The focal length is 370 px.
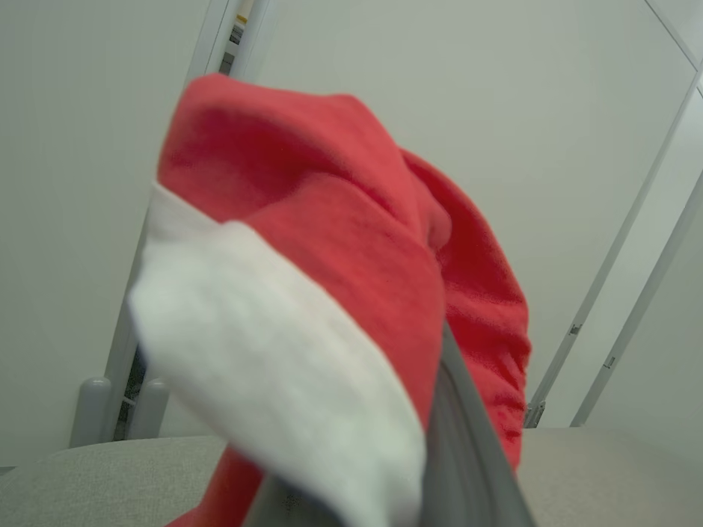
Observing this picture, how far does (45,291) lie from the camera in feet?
1.645

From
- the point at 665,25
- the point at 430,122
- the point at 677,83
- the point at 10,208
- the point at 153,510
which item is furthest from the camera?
the point at 677,83

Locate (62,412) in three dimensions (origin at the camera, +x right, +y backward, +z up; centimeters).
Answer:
(-42.0, -56.7, -21.7)

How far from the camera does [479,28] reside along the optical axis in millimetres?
584

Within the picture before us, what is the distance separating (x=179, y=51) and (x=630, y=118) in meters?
0.984

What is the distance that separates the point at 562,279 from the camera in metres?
0.961

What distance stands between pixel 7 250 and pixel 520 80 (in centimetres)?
82.4

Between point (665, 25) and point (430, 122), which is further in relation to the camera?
point (665, 25)

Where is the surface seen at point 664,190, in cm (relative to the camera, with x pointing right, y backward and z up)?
(82.4, -86.1, 19.2)

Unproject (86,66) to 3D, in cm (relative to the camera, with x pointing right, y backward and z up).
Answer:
(-30.0, -43.3, 22.4)

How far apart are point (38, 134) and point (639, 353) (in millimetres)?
1182

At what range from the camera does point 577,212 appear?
34.65 inches

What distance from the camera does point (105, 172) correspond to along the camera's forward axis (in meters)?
0.481

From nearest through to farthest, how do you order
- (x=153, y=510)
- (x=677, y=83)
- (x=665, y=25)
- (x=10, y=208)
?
(x=153, y=510) < (x=10, y=208) < (x=665, y=25) < (x=677, y=83)

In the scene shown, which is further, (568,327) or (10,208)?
(568,327)

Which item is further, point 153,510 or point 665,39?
point 665,39

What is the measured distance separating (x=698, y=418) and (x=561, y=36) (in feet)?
2.802

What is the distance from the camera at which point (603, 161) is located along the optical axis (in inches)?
33.26

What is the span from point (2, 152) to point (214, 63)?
257 mm

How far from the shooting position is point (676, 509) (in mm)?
495

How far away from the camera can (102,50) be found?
0.433m

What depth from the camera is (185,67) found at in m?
0.471

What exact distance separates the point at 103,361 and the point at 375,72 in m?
0.586
